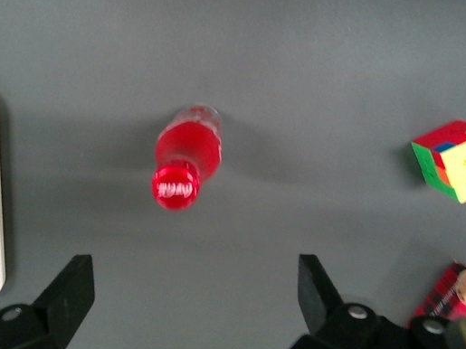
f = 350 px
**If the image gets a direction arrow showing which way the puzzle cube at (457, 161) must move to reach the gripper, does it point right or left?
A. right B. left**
B.

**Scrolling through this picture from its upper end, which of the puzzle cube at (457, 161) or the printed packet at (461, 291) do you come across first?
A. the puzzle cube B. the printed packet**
A.

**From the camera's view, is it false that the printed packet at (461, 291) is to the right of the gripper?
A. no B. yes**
A.

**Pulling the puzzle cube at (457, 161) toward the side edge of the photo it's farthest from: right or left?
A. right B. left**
B.

